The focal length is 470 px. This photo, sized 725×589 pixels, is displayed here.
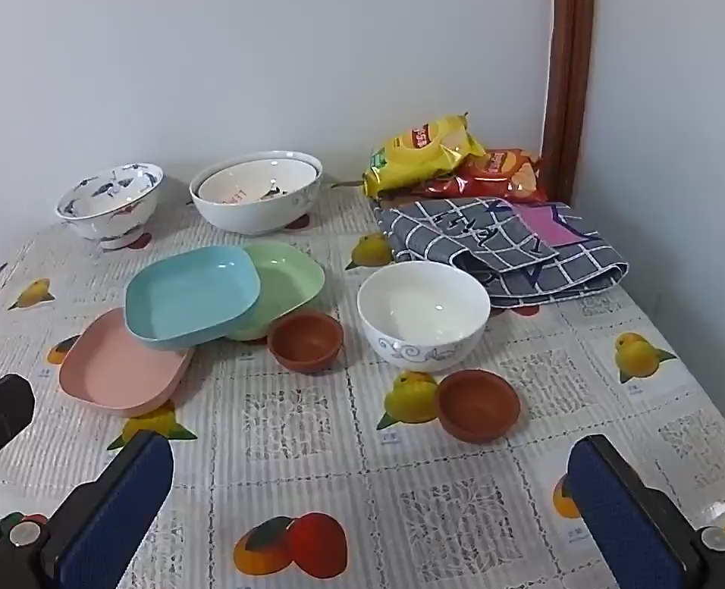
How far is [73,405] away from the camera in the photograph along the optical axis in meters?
0.41

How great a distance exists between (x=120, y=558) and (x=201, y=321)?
0.40 meters

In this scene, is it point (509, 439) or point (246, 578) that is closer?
point (246, 578)

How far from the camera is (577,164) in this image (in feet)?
2.57

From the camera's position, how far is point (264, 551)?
301 millimetres

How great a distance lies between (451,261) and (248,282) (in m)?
0.21

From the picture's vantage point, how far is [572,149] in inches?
30.42

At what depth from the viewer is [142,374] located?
0.43 m

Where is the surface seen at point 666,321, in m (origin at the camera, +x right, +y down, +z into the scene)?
(0.457, 0.039, 0.596)

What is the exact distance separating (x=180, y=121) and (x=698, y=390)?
0.81 metres

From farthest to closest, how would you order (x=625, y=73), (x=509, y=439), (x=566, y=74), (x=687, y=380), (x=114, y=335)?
(x=566, y=74), (x=625, y=73), (x=114, y=335), (x=687, y=380), (x=509, y=439)

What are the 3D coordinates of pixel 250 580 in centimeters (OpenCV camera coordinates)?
(-8.1, 20.3, 28.2)

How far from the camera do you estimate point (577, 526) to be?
30.1 centimetres

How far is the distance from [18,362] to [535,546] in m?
0.58

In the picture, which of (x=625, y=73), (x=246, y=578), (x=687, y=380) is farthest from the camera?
(x=625, y=73)

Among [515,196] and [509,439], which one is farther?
[515,196]

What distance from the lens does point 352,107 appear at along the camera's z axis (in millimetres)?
733

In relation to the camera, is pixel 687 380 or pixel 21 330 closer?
pixel 687 380

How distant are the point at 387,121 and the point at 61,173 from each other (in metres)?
0.59

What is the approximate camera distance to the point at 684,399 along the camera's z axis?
15.07 inches

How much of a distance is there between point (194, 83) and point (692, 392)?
31.44 inches

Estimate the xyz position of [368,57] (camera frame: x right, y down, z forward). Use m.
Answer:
(0.009, -0.381, 0.687)

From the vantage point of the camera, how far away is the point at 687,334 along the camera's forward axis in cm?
55.2
